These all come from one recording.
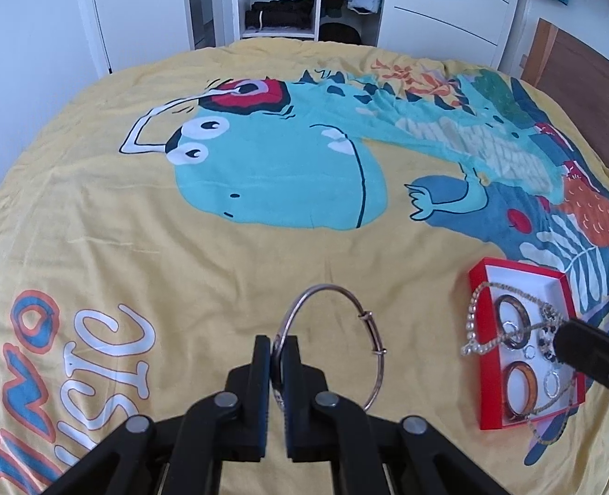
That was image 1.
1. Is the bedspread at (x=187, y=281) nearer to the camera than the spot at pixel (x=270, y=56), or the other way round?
bedspread at (x=187, y=281)
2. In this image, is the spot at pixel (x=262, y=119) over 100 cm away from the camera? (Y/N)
N.
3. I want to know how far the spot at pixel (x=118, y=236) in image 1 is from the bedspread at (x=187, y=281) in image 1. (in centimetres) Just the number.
12.3
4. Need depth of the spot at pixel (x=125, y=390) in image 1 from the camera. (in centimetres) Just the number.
21.2
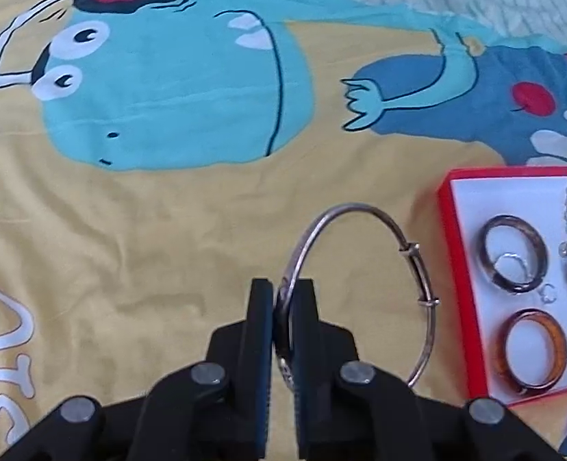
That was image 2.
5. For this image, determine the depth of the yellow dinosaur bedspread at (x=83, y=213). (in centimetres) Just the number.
37.1
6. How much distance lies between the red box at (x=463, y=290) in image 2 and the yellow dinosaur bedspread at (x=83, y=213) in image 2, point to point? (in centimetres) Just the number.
34.5
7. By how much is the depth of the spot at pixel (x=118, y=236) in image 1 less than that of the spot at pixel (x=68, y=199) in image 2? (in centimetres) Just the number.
6.1
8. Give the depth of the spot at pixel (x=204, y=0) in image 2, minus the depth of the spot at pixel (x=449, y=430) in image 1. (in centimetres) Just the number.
28.4
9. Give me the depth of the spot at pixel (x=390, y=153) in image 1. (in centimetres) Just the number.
46.2
